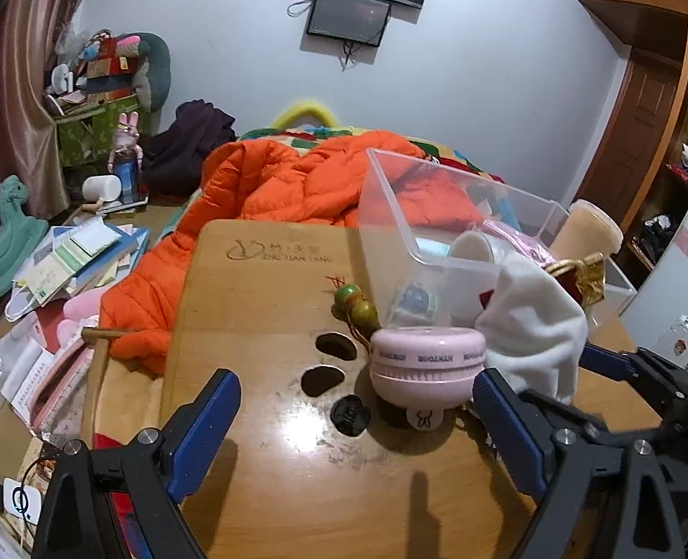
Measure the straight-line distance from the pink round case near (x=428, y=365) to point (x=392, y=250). 3.0 inches
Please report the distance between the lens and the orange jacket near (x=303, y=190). 13.7 inches
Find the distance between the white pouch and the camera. 5.4 inches
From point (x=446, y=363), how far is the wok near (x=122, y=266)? No wok in view
